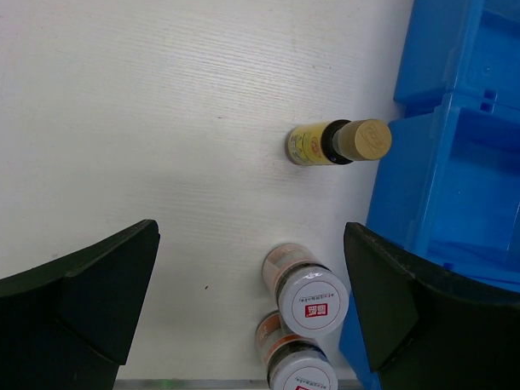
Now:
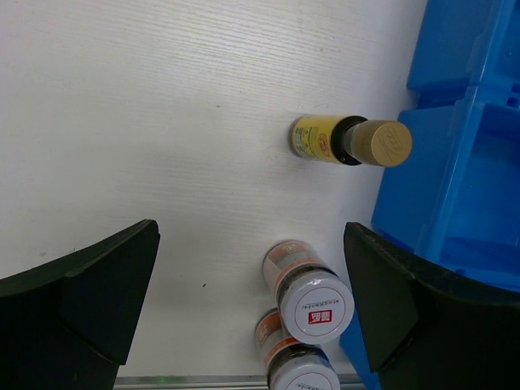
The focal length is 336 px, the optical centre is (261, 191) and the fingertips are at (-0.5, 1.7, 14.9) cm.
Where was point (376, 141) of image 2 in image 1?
[359, 136]
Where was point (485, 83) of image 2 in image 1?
[459, 90]
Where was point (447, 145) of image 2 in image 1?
[429, 147]
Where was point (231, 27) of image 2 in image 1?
[232, 47]
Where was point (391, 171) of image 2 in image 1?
[382, 177]
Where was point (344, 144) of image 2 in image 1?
[333, 144]
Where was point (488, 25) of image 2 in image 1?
[458, 39]
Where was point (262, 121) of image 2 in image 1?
[261, 131]
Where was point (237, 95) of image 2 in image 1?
[237, 108]
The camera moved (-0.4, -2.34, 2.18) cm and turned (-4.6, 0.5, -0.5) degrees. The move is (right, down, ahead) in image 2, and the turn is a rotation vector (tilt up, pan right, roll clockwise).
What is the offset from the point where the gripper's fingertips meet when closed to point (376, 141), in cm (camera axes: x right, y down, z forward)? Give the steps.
Same point in image 1: (359, 136)
Lens distortion: small
With the camera's turn undone = (359, 136) rotated by (4.6, -0.5, 0.5) degrees = (358, 109)
Shift in y = 109 - 141 = -32 px
Pixels from centre = 109 - 191 = -82 px
Depth = (focal length × move down - pixels from centre × move ahead) / shift = (336 × (-2.34) - (-82) × 2.18) / (-32) = (-786.24 - (-178.76)) / (-32) = -607.48 / (-32) = 19.0 cm
Right of the camera = (x - centre x) × depth / focal length = (376 - 261) × 19.0 / 336 = 6.5 cm
Down from the camera = (y - centre y) × depth / focal length = (141 - 191) × 19.0 / 336 = -2.8 cm
From the fingertips = (right, down, depth) - fingertips = (6.5, -2.8, 19.0) - (-0.5, 1.7, 14.9) = (7.0, -4.5, 4.1) cm
If I closed now, would that point be between the fingertips? no
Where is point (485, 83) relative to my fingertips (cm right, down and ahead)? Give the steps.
Same point in image 1: (459, 90)
Lens distortion: small
With the camera's turn undone = (459, 90) rotated by (4.6, -0.5, 0.5) degrees = (462, 62)
Shift in x = 462 - 485 = -23 px
Pixels from centre = 462 - 261 = 201 px
Depth = (focal length × move right - pixels from centre × move ahead) / shift = (336 × (-0.4) - 201 × 2.18) / (-23) = (-134.4 - 438.18) / (-23) = -572.58 / (-23) = 24.9 cm
Right of the camera ≈ 16.9 cm
Down from the camera ≈ -8.1 cm
From the fingertips = (right, down, depth) - fingertips = (16.9, -8.1, 24.9) - (-0.5, 1.7, 14.9) = (17.4, -9.8, 10.0) cm
If I closed now, would that point be between the fingertips? no
